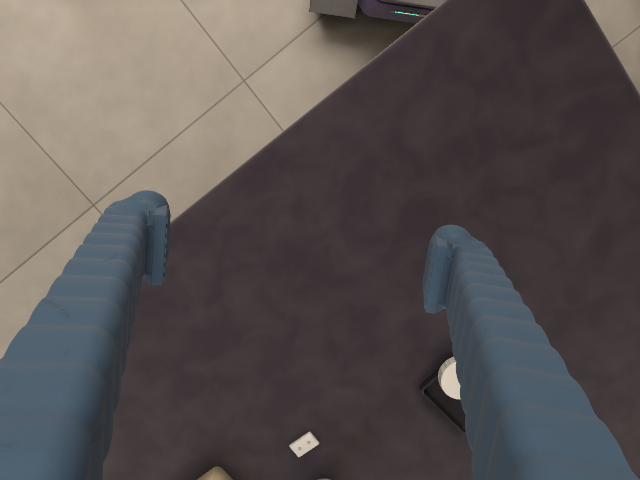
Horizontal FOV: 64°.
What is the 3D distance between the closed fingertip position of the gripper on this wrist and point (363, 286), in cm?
32.4

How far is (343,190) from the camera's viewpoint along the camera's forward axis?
58.8 cm

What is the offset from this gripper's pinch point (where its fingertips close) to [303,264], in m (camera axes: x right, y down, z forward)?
(-0.008, 0.024, 0.304)

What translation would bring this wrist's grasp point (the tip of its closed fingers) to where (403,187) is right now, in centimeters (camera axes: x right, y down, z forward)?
(10.8, -6.6, 28.8)

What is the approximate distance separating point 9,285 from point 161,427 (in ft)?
3.100

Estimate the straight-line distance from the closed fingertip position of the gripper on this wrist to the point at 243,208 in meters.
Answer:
0.298

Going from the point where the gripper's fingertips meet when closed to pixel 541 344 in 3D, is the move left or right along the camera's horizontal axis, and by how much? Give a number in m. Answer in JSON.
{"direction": "right", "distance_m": 0.078}

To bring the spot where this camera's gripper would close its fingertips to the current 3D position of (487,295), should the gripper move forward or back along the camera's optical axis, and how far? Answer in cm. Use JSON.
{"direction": "back", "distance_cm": 10.7}

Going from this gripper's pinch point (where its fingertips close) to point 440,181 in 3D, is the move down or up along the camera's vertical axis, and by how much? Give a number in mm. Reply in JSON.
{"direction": "up", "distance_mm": 73}

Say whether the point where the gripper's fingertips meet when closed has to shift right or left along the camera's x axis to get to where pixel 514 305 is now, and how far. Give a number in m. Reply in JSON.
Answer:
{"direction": "right", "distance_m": 0.082}

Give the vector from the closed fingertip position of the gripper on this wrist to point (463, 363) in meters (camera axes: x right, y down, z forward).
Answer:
(0.063, 0.039, -0.121)

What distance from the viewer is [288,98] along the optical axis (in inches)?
50.17

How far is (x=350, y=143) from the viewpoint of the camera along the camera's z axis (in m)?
0.576

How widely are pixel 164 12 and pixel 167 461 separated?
39.78 inches

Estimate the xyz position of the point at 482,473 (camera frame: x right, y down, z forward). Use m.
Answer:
(0.040, 0.057, 0.125)

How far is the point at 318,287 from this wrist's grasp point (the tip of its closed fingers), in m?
0.316

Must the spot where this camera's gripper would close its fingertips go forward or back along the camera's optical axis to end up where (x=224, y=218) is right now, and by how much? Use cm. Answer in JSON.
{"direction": "forward", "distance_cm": 28.6}

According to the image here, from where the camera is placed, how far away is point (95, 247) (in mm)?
193

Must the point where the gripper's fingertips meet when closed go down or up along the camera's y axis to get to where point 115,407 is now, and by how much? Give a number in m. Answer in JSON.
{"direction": "down", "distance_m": 0.041}

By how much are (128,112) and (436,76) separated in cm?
93.3
